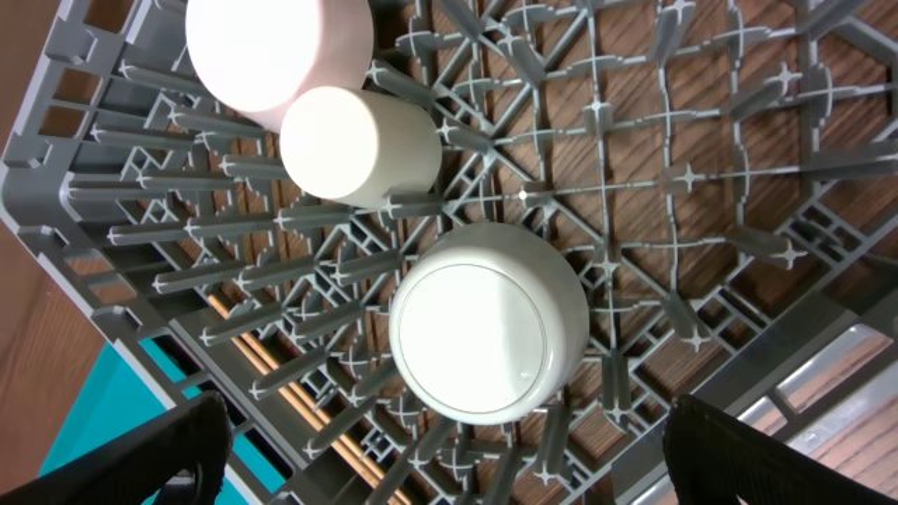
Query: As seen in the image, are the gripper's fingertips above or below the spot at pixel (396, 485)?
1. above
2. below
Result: 1. above
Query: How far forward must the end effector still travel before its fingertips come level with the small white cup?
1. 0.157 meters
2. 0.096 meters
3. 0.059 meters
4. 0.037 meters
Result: 1. 0.157 meters
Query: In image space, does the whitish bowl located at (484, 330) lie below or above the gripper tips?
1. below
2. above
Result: 2. above
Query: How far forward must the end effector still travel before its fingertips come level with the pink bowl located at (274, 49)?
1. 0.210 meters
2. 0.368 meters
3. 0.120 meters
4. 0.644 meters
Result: 1. 0.210 meters
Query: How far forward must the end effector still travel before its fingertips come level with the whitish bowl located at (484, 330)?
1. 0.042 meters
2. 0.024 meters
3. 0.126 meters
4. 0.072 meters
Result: 3. 0.126 meters
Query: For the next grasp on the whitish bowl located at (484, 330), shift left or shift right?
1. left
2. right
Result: 2. right
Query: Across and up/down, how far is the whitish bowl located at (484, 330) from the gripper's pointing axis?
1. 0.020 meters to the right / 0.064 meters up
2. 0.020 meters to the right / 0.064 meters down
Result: 2. 0.020 meters to the right / 0.064 meters down
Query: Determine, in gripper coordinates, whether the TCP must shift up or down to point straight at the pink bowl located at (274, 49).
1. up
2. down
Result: 1. up
